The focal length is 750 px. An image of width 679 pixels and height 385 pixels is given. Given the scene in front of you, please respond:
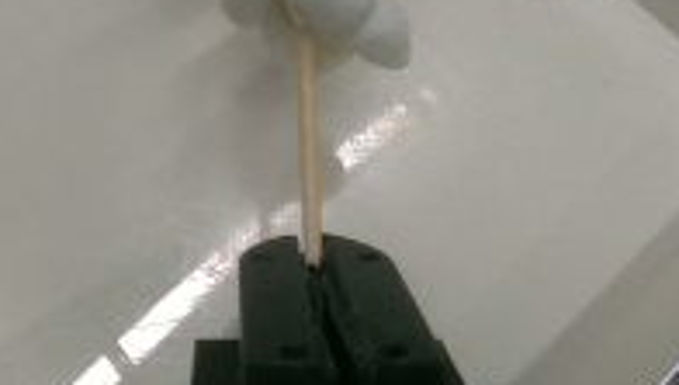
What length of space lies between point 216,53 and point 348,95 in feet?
0.079

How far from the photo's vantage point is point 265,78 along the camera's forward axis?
132 millimetres

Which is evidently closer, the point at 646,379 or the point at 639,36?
the point at 646,379

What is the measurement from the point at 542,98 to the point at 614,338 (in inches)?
1.74

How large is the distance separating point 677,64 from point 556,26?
0.024m

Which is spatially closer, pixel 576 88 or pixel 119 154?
pixel 119 154

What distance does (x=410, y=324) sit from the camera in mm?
83

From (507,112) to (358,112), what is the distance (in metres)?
0.027

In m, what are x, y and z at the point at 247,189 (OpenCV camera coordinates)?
(-0.015, 0.000, 0.123)

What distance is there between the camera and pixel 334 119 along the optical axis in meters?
0.132

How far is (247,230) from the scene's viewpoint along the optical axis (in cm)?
12.0

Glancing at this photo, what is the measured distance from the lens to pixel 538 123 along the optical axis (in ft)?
0.462

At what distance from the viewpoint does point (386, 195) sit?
0.128 meters

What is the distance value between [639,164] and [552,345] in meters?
0.039

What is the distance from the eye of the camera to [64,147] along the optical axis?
118 mm

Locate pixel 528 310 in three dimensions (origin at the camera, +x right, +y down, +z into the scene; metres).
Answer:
(0.030, 0.019, 0.125)

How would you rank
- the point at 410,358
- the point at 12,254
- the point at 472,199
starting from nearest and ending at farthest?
the point at 410,358
the point at 12,254
the point at 472,199

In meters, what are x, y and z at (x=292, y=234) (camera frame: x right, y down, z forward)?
(-0.008, 0.007, 0.120)

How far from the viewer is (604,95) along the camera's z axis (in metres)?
0.146

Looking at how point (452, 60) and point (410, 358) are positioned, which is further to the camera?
point (452, 60)

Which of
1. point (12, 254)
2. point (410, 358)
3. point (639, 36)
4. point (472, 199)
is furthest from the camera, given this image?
point (639, 36)

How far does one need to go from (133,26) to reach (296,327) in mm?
71

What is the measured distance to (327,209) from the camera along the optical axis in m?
0.125
